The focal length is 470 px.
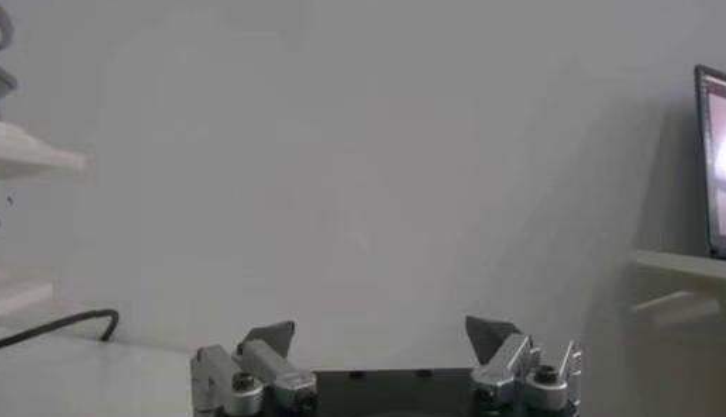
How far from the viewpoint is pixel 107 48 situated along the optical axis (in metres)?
0.504

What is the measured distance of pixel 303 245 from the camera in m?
0.554

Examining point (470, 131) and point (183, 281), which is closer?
point (183, 281)

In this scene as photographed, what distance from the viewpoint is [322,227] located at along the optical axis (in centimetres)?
55.9

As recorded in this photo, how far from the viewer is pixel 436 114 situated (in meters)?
0.596

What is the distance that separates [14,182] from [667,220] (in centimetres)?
84.4

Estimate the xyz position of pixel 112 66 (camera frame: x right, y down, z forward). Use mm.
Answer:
(-269, -151, 505)

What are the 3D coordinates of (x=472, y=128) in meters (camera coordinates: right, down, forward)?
(0.144, -0.103, 0.609)

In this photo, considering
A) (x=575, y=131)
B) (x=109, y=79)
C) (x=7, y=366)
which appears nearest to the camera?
(x=7, y=366)

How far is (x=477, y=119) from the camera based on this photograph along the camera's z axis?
0.610m

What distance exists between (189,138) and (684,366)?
756 millimetres

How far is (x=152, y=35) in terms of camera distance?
51.4cm

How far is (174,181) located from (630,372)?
2.231ft

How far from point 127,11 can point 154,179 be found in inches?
7.10

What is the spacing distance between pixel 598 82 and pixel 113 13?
2.028 feet

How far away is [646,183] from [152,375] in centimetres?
68.9

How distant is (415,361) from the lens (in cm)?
58.3

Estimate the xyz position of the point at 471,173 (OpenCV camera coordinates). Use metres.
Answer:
(0.142, -0.045, 0.609)

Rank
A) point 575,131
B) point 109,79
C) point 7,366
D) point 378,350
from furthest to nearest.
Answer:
point 575,131
point 378,350
point 109,79
point 7,366

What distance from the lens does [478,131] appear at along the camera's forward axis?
611 mm

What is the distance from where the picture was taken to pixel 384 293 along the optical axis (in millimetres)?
577

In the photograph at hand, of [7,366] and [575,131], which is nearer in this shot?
[7,366]

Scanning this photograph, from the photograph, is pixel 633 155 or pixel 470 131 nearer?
pixel 470 131
